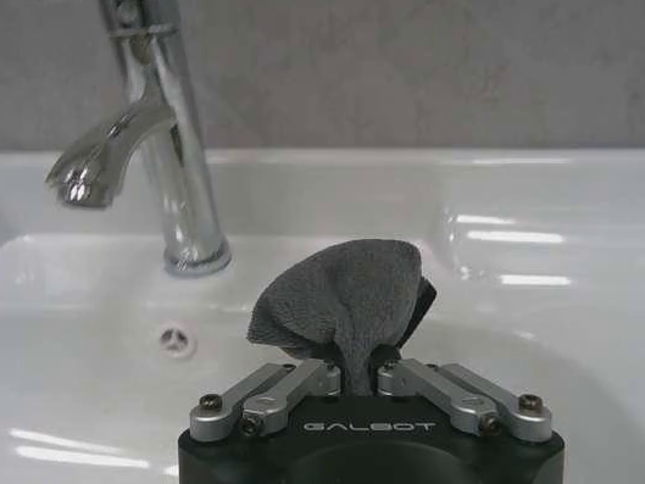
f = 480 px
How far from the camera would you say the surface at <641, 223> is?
336 mm
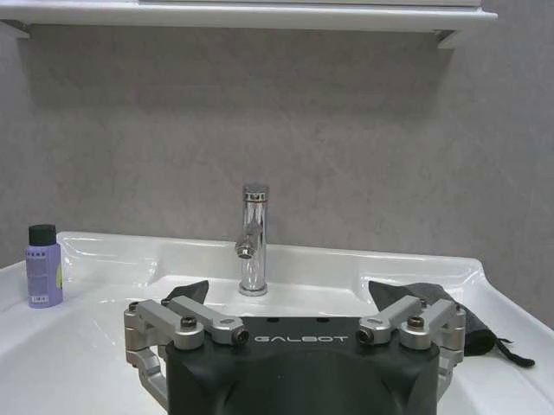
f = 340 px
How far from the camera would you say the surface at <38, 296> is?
474 mm
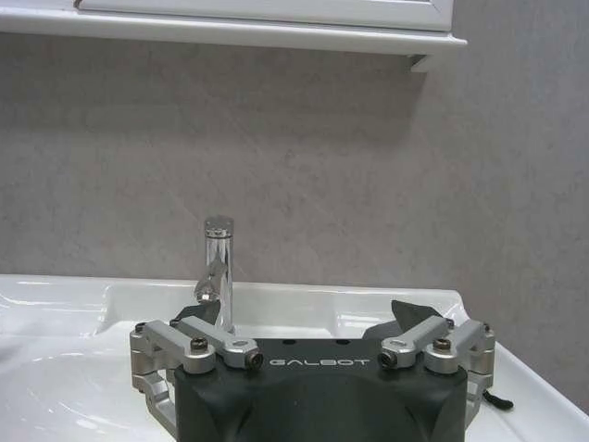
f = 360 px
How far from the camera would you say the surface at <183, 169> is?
568 mm
